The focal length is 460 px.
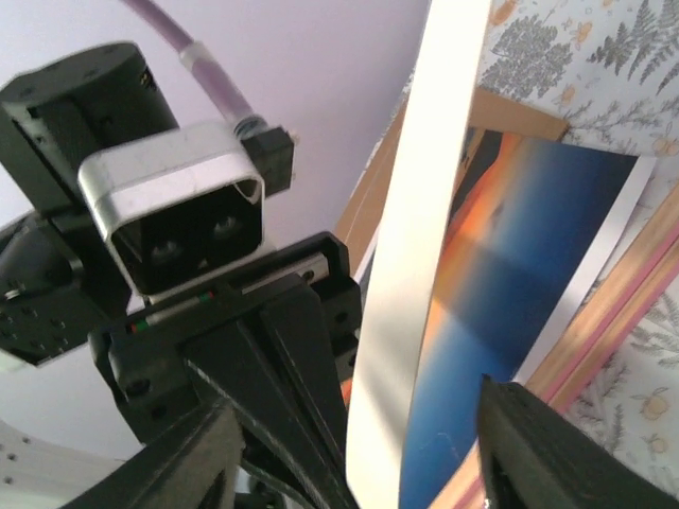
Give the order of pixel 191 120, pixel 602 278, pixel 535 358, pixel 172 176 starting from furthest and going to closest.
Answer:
pixel 191 120 → pixel 535 358 → pixel 602 278 → pixel 172 176

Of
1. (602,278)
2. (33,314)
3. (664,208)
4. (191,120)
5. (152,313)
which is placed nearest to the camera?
(152,313)

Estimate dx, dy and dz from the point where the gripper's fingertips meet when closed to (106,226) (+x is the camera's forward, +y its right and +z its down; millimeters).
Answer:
(17, -61, -42)

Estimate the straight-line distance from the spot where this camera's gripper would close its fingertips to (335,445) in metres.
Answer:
0.044

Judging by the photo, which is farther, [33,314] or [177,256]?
[33,314]

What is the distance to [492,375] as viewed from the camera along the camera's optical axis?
33.6cm

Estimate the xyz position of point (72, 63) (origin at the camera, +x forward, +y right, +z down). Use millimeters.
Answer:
(193, -112, -81)

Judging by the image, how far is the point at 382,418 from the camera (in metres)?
0.098

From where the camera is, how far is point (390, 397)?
0.310 feet

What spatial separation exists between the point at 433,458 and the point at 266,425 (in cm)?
27.2

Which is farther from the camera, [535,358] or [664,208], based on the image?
[535,358]

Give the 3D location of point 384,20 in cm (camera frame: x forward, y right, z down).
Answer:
(66.1, 6.6, -34.0)

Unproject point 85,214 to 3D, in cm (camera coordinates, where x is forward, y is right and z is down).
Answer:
(21.3, -11.8, -1.8)

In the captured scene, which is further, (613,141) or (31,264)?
(613,141)

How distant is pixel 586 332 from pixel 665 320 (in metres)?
0.040

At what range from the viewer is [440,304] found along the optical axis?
0.413 meters

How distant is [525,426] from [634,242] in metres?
0.230

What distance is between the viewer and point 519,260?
1.146ft

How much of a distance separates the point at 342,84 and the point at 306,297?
0.584 metres

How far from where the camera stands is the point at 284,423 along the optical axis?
135 mm

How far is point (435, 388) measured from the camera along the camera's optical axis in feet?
1.265

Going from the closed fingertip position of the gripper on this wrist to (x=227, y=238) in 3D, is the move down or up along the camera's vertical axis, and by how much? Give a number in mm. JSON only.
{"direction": "up", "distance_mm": 40}

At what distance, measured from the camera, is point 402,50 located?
68.3cm

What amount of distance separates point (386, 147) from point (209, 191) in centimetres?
53.3

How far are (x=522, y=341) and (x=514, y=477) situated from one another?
0.864 ft

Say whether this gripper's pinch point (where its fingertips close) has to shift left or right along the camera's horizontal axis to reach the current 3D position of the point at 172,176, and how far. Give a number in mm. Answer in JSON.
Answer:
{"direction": "left", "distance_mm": 46}

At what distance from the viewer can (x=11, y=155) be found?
0.612 feet
